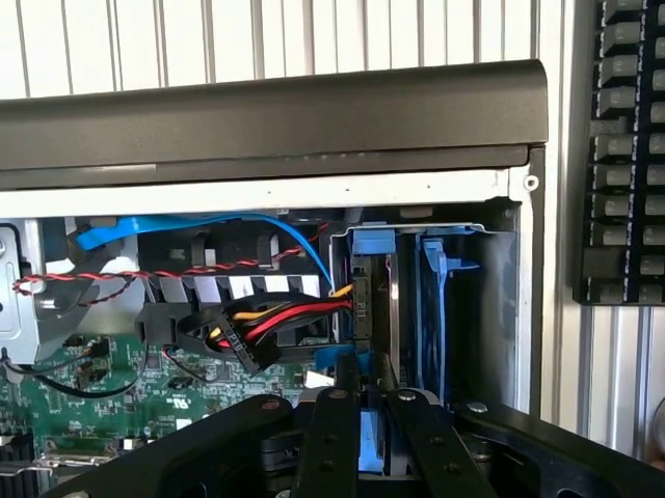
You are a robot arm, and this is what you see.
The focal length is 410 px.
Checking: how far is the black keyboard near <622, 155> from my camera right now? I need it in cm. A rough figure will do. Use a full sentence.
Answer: From where the picture was taken, the black keyboard near <622, 155> is about 26cm away.
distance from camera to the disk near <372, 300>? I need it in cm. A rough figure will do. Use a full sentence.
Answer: From the viewpoint of this photo, the disk near <372, 300> is 17cm away.
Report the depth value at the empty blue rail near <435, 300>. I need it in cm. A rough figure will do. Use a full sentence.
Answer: The empty blue rail near <435, 300> has a depth from the camera of 19cm.
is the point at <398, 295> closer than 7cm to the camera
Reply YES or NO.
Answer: NO.
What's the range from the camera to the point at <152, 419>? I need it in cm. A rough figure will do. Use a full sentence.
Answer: The point at <152, 419> lies at roughly 34cm from the camera.
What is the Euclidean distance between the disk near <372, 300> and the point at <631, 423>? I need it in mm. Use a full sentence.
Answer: A straight line from the disk near <372, 300> to the point at <631, 423> would be 281mm long.
